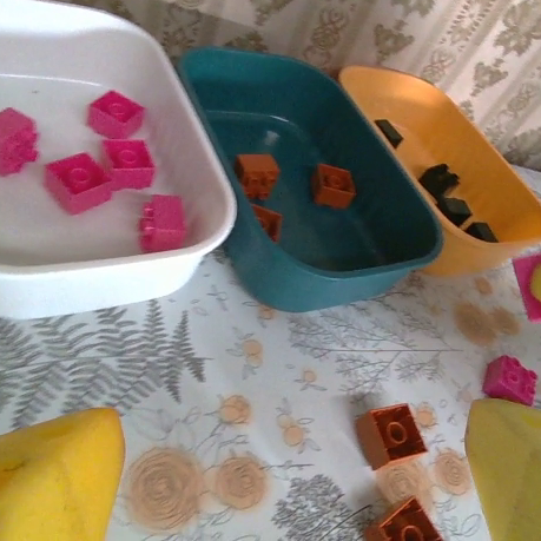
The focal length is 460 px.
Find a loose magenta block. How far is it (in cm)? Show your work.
Location: (509, 378)
Endpoints: (485, 373), (535, 384)
Span in pixels = √((535 - 485)² + (384 - 373)²) = 51 px
True span ≈ 3.8 cm
Depth = focal length × true span / span in pixels = 460 × 3.8 / 51 = 34.3 cm
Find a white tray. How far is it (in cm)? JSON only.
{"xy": [22, 288], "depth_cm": 21.7}
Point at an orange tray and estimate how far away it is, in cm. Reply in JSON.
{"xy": [494, 252], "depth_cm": 38.9}
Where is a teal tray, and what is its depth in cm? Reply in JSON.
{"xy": [329, 284], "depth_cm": 28.5}
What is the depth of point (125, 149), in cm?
33.6
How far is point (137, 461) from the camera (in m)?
0.235
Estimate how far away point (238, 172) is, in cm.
36.5
